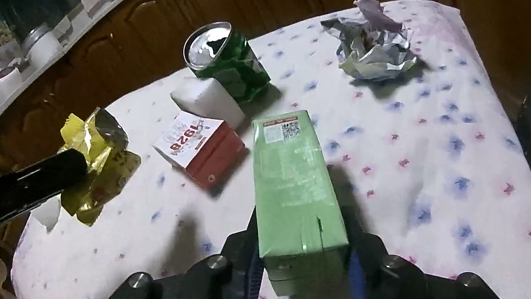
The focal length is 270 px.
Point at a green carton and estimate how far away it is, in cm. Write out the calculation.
Position in the image: (295, 188)
Endpoints: (257, 217), (337, 199)
Size in the image = sqrt((337 - 257)**2 + (217 - 199)**2) = 82 px
Real size ~ 3.2 cm
Depth = focal length * real size / size in the image = 270 * 3.2 / 82 = 10.5 cm
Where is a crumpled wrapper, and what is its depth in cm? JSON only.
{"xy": [375, 44], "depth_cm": 18.6}
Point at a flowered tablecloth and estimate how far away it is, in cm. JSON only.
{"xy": [448, 158], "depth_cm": 13.6}
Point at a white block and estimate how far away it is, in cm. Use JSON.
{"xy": [209, 102], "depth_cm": 21.1}
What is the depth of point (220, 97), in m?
0.21
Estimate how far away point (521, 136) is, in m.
0.13
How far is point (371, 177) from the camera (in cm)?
15.1
